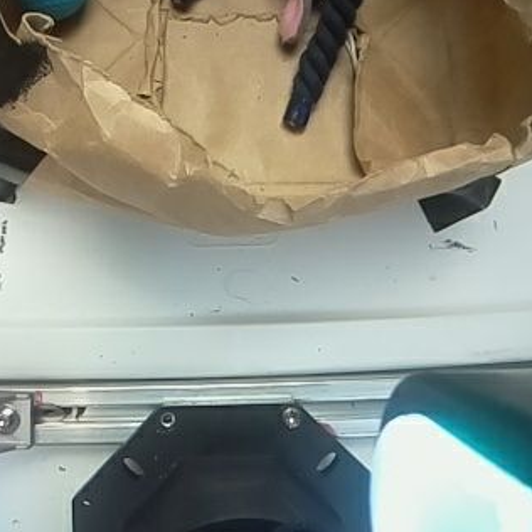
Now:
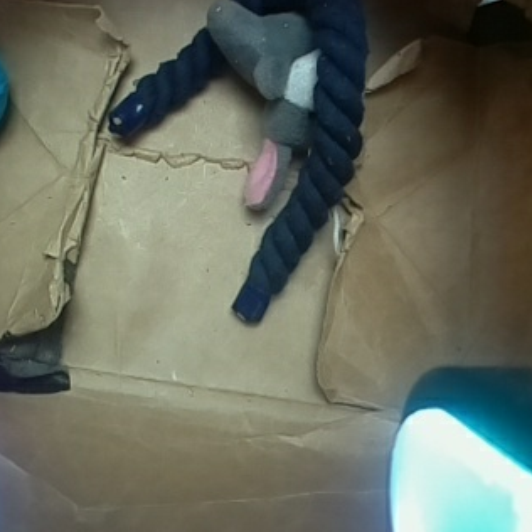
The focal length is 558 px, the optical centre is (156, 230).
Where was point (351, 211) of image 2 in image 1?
[359, 35]
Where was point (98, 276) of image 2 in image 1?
[178, 112]
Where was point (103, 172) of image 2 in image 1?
[168, 34]
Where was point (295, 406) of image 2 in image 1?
[341, 185]
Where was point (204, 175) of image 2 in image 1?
[245, 28]
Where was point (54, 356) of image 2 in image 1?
hidden
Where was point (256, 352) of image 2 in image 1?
[305, 152]
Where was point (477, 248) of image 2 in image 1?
[452, 53]
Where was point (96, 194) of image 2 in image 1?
[166, 51]
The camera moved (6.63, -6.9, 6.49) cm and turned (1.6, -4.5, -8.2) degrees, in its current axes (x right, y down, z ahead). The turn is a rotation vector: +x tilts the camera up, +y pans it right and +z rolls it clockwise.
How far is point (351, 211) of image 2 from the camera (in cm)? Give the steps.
Match in image 1: (359, 35)
Lens distortion: small
With the camera's turn undone = (359, 35) rotated by (-1.6, 4.5, 8.2) degrees = (434, 81)
Parallax in y = 81 - 211 = -130 px
Pixels from centre = 81 - 230 = -149 px
Depth = (focal length · move down - pixels from centre · move ahead) / parallax = (558 · (-6.9) - (-149) · 6.49) / (-130) = (-3850.2 - (-967.01)) / (-130) = -2883.19 / (-130) = 22.2 cm
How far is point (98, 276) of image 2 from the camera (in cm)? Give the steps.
Match in image 1: (178, 112)
Lens distortion: small
With the camera's turn undone = (178, 112) rotated by (-1.6, 4.5, 8.2) degrees = (237, 135)
Parallax in y = 135 - 276 = -141 px
Pixels from centre = 135 - 230 = -95 px
Depth = (focal length · move down - pixels from centre · move ahead) / parallax = (558 · (-6.9) - (-95) · 6.49) / (-141) = (-3850.2 - (-616.55)) / (-141) = -3233.65 / (-141) = 22.9 cm
